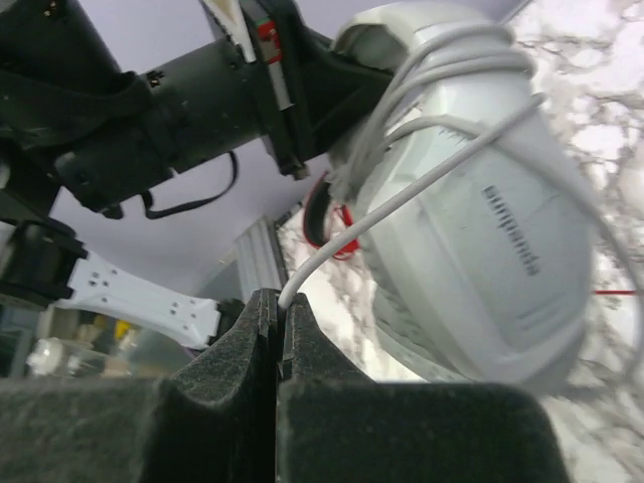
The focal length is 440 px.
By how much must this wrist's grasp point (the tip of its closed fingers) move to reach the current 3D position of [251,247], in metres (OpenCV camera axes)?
(-0.130, -0.009, 0.721)

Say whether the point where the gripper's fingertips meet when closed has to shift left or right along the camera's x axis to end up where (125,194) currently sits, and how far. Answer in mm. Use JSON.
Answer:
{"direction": "left", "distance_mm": 94}

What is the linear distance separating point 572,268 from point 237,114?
172mm

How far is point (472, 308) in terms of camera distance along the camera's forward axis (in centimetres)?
17.6

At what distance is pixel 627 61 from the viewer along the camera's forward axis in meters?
0.513

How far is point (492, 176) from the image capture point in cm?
17.4

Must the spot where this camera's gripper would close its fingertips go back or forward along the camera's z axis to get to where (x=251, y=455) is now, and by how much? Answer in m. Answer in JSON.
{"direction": "back", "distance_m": 0.088}

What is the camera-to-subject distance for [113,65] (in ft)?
0.617

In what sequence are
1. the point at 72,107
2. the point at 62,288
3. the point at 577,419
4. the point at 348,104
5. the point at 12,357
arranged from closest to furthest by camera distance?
1. the point at 72,107
2. the point at 348,104
3. the point at 577,419
4. the point at 62,288
5. the point at 12,357

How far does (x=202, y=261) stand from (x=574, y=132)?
708 mm

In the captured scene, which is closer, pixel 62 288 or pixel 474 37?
pixel 474 37

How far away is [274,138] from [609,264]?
376 millimetres

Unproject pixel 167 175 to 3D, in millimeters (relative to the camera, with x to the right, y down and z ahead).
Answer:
(-85, -36, 236)

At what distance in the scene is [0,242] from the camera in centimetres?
37.3

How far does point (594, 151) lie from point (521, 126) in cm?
38.9

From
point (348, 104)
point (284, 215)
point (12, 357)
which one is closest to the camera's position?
point (348, 104)

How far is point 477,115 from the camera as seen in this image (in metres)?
0.178

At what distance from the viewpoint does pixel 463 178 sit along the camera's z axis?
6.76 inches

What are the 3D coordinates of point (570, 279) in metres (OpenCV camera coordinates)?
(0.103, 0.016, 0.186)

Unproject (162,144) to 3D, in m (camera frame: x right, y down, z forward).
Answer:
(-0.083, -0.050, 0.222)

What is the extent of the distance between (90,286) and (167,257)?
1.405 feet

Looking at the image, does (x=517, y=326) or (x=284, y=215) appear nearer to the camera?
(x=517, y=326)

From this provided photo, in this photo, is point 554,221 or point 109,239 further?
point 109,239

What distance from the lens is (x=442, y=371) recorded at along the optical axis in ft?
0.667

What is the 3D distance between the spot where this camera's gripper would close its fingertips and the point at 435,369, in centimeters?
9.6

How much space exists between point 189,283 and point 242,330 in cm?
91.6

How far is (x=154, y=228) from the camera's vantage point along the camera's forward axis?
0.838m
